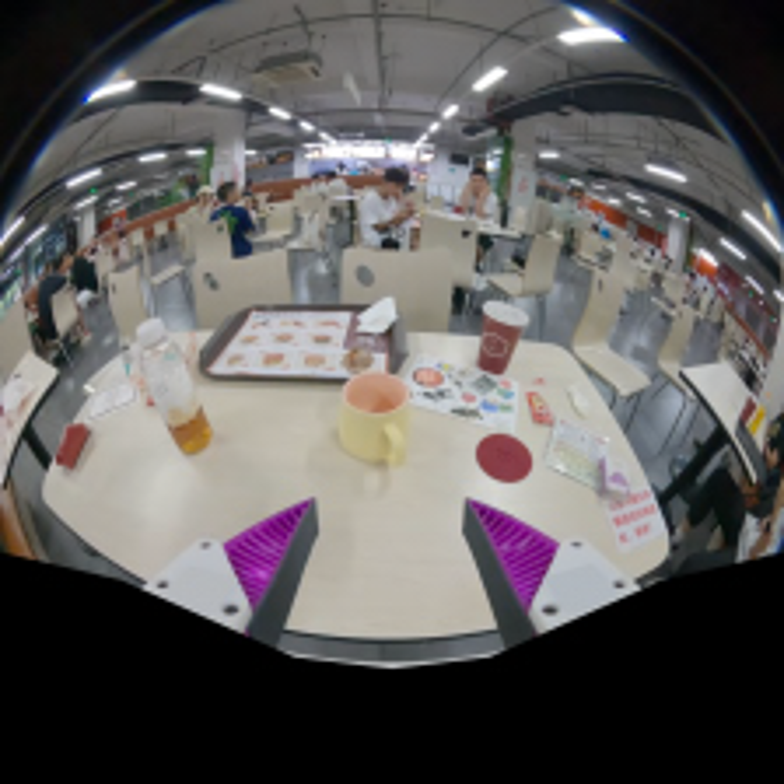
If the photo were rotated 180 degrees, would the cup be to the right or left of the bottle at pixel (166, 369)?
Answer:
left
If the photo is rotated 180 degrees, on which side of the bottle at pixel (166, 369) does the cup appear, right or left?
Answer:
left
